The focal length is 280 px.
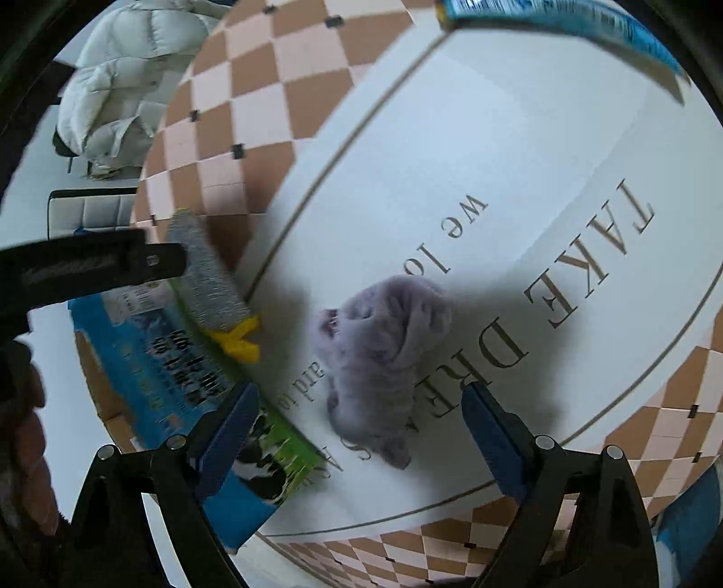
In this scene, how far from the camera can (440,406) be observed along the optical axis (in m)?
0.158

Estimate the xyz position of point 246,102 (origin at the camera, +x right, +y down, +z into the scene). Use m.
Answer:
(-0.082, -0.149, 0.151)

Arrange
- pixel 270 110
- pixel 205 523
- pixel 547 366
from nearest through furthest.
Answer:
1. pixel 205 523
2. pixel 547 366
3. pixel 270 110

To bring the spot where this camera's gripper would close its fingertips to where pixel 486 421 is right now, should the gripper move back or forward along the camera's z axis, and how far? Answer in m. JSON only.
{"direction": "back", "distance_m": 0.044}

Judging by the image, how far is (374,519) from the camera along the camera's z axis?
0.217 metres

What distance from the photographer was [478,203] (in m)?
0.120

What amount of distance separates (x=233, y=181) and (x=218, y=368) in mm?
144

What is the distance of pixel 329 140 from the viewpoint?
139mm

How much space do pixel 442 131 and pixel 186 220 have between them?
0.170 meters

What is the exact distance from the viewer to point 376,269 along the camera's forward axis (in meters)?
0.150

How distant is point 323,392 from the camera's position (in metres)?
0.190

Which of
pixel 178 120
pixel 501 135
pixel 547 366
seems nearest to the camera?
pixel 501 135

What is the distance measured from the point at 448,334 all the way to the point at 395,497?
0.157 meters

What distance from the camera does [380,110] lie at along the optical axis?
0.124 m

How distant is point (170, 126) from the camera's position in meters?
0.185

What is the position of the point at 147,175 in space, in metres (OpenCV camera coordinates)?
(-0.232, -0.145, 0.215)

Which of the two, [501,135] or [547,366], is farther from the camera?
[547,366]

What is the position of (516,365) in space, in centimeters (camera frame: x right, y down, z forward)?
(8.6, 3.2, 13.3)

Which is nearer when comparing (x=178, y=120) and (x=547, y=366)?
(x=547, y=366)

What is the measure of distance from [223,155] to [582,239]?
23.9 cm

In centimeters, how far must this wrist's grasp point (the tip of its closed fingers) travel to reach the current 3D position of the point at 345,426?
3.7

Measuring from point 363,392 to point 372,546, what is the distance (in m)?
0.263

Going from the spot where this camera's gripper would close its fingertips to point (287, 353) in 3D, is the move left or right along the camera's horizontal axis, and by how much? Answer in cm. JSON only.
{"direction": "left", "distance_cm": 5.3}

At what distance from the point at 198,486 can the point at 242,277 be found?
159mm

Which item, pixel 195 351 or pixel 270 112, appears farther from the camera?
pixel 195 351

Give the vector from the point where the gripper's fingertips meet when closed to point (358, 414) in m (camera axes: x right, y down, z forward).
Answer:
(-0.002, 0.019, 0.008)

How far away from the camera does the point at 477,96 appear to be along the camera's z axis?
10.2 cm
